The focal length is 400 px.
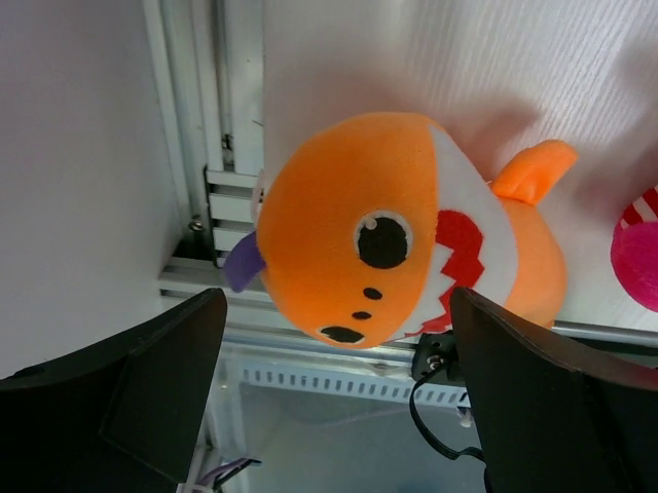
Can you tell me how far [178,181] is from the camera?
11.17 inches

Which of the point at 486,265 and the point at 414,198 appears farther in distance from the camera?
the point at 486,265

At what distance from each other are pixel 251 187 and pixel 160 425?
0.189 meters

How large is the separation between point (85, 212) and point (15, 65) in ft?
0.240

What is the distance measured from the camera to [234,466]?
1.573ft

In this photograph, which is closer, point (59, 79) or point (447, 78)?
point (59, 79)

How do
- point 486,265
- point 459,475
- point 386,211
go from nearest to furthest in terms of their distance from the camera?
point 386,211, point 486,265, point 459,475

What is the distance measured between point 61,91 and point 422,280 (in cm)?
17.3

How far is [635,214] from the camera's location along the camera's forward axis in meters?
0.215

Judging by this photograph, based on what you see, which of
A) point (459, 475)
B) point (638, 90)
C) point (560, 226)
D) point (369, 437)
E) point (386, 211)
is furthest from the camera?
point (459, 475)

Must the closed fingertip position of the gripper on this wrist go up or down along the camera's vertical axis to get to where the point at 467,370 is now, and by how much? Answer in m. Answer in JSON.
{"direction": "down", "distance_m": 0.021}

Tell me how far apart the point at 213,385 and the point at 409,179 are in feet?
1.056

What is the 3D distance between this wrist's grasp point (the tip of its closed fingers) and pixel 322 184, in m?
0.045

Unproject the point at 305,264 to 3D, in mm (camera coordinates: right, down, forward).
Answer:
(-12, 7, 164)

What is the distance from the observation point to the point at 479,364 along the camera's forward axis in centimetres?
11.7

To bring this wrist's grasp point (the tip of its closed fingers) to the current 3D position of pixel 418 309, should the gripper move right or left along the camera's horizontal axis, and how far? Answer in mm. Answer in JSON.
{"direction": "right", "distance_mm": 36}

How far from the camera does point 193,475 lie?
1.498 feet

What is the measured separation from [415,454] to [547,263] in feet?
1.122

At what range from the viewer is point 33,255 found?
0.167 meters

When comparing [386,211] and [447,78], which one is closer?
[386,211]

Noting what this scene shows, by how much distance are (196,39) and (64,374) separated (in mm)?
192

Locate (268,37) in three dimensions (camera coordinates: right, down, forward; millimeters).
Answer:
(-32, -102, 193)

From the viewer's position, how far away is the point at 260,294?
30.7cm

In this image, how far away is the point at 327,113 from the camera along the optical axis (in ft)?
0.707

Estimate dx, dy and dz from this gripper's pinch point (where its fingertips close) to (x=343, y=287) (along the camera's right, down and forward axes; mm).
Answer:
(3, -3, 16)

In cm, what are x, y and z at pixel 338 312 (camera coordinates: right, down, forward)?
(0.2, 2.8, 17.3)

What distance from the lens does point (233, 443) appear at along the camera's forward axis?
46.6cm
